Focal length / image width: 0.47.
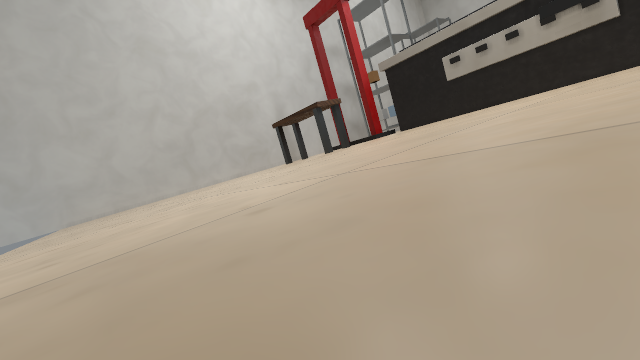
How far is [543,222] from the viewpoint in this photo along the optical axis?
0.305 ft

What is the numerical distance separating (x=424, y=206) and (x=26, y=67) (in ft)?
15.570

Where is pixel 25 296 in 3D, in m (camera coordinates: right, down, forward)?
(-0.198, 0.078, 0.208)

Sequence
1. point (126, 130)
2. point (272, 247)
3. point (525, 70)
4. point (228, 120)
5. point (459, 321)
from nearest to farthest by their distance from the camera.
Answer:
point (459, 321), point (272, 247), point (525, 70), point (126, 130), point (228, 120)

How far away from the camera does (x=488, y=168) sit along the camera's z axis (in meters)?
0.192

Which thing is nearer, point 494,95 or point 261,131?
point 494,95

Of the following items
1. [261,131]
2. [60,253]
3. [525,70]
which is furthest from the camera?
[261,131]

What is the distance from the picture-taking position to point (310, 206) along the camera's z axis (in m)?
0.240

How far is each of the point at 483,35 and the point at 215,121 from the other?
3.541 m

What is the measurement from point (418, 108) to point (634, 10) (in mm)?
1675

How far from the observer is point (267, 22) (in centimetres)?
528.3

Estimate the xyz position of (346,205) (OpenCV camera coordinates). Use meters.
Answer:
(0.018, 0.017, 0.204)

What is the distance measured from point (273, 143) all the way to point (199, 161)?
124.6cm

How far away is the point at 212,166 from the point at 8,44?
8.103 ft

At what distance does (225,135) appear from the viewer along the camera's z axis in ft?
15.226

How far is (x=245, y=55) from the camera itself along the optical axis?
16.311 feet

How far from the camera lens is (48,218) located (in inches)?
132.14

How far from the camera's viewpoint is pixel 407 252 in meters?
0.100

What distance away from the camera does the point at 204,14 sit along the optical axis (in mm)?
4630

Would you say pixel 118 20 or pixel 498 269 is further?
pixel 118 20

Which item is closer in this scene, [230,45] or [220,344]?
[220,344]

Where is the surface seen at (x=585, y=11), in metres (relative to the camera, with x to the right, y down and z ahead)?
(1.813, -1.151, 2.107)

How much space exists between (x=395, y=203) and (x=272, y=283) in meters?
0.090
